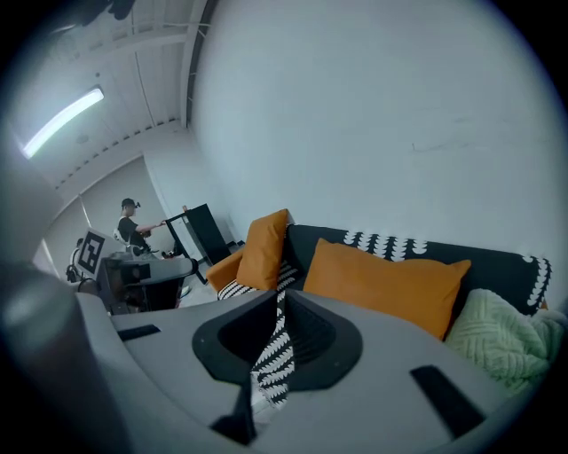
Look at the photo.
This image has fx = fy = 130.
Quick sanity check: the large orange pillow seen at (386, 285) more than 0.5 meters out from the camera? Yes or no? No.
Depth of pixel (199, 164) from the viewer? 2.230 meters.
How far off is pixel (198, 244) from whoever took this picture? 1.970 meters.
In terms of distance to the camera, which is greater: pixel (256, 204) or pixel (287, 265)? Pixel (256, 204).
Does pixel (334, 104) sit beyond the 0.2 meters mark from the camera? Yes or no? Yes.
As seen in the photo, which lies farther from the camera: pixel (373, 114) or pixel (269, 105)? Pixel (269, 105).
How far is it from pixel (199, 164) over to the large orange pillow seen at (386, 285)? 3.014 meters.
